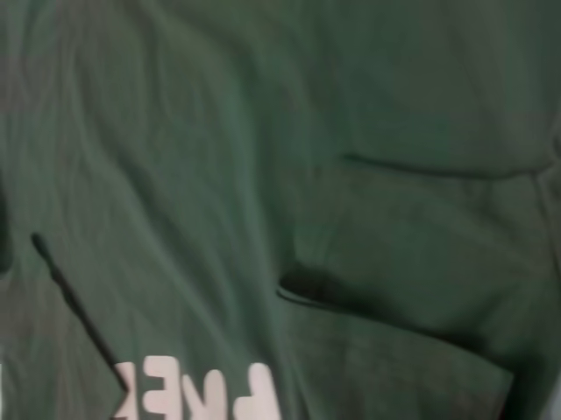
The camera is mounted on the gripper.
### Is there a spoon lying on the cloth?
No, there isn't.

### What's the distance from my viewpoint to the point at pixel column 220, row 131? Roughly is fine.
30 centimetres.

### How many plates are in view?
There are no plates in view.

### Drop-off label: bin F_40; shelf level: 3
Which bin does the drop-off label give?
Bin F_40.

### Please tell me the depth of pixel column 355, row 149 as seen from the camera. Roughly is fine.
24 centimetres.

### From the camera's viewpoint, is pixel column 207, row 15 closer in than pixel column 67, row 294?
Yes.

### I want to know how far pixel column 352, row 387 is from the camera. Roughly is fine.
22 centimetres.

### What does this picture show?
It shows a close-up of dark green fabric with folds, pocket-like openings and some pale lettering near the bottom.

